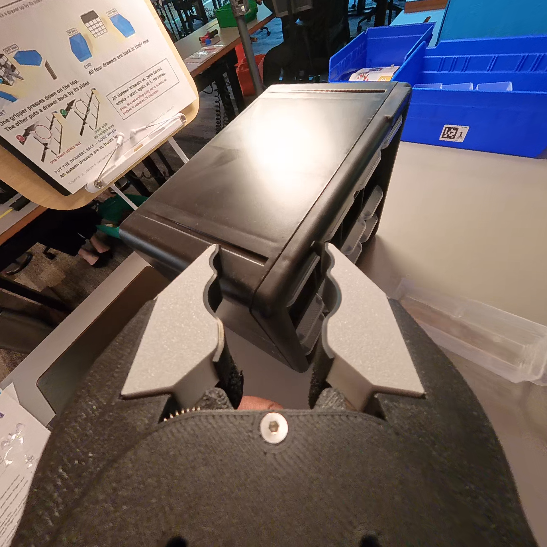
i need the depth for the spot at (520, 215)
(in centimetres) Just the number.
35.4
i need the depth for the spot at (20, 313)
(in centimetres) Just the number.
140.3
i need the depth for the spot at (359, 84)
(in centimetres) Just the number.
22.9
i need the depth for the spot at (138, 267)
(in centimetres) Just the number.
47.0
i need the depth for the spot at (420, 188)
(in centimetres) Just the number.
42.6
i need the depth for the spot at (336, 93)
(in centimetres) Just the number.
23.0
